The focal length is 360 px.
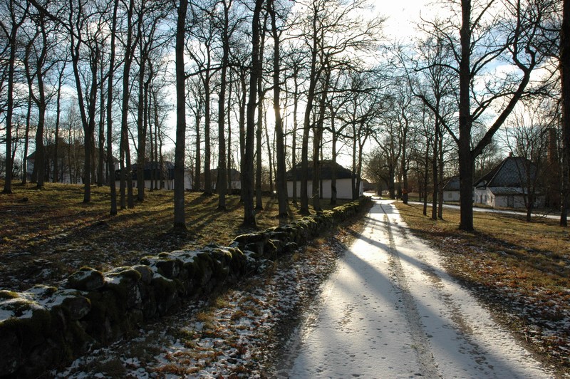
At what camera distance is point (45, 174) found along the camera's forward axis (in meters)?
49.6

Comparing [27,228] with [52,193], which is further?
[52,193]

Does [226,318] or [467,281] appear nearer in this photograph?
[226,318]

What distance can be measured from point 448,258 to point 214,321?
22.0 feet

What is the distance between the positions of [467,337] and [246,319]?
9.15ft

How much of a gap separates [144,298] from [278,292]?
244 centimetres

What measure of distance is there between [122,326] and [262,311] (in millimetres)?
1950

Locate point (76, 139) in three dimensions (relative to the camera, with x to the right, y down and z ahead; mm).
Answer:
(-28581, -6791, 49438)

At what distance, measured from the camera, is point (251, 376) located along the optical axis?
137 inches

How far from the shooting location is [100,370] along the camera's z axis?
331 cm

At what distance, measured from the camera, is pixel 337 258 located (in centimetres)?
951

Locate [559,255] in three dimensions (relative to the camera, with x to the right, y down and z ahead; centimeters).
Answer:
(702, 168, 921)

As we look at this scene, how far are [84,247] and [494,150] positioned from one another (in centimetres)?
7218

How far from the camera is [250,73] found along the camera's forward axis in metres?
11.3

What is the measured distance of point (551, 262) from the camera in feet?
27.3

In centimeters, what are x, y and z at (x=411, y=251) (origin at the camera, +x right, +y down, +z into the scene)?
(361, 178, 1028)

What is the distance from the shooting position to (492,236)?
12.8m

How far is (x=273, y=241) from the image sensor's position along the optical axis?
9.13 metres

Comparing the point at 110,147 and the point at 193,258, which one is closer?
the point at 193,258

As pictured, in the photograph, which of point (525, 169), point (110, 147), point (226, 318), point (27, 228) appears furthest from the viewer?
point (525, 169)

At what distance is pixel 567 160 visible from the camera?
22.2 feet

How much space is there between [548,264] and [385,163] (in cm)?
6062

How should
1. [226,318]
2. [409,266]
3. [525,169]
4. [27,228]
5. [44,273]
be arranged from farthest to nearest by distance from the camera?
[525,169]
[27,228]
[409,266]
[44,273]
[226,318]
